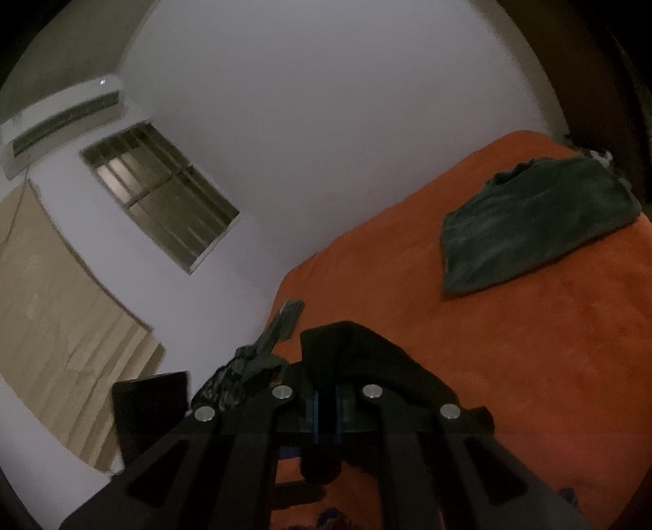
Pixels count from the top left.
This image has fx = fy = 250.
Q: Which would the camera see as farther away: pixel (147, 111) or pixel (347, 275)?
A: pixel (147, 111)
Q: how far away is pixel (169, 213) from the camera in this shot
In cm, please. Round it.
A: 119
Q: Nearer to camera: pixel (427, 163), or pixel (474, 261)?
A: pixel (474, 261)
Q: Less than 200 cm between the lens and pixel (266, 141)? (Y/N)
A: Y
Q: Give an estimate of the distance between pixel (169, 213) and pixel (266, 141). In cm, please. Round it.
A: 67
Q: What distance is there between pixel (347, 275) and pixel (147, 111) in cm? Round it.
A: 175
